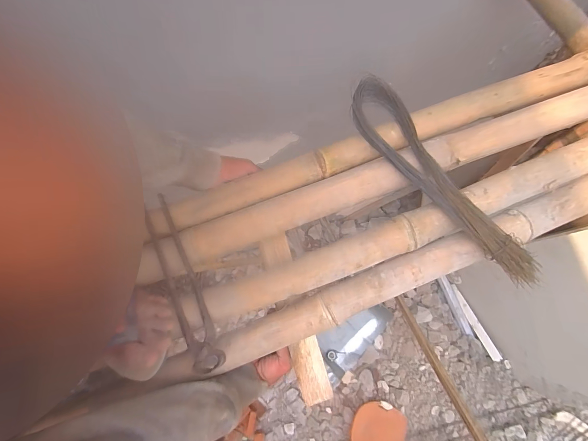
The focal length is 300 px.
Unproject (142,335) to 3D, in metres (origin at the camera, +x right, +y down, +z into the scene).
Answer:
(-0.219, 0.166, 0.433)

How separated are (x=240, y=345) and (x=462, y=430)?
2105 millimetres

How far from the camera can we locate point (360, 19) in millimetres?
898

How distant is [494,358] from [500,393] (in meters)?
0.205

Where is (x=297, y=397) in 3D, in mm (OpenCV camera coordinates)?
(23, 1249, 2103)

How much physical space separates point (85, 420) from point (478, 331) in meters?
2.325

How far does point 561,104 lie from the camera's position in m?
0.518

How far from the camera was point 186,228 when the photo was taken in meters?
0.529

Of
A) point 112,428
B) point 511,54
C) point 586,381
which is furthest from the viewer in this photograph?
point 586,381

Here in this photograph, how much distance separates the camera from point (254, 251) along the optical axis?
546 millimetres

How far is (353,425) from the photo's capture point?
199.1cm

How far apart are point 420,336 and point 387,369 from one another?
55.2cm

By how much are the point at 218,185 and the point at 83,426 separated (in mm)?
372

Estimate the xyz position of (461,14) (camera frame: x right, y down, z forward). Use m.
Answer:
(0.497, -0.609, 0.887)

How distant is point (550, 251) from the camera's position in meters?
1.416

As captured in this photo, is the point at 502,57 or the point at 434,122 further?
the point at 502,57

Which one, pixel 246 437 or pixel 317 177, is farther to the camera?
pixel 246 437

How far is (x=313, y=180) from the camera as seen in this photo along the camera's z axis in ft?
1.769

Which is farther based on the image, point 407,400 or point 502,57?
point 407,400

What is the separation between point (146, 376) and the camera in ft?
1.388

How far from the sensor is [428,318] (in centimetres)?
212.7

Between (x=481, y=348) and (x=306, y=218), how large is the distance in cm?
212.8

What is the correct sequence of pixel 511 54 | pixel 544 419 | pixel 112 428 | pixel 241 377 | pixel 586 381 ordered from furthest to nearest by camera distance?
pixel 544 419
pixel 586 381
pixel 511 54
pixel 241 377
pixel 112 428
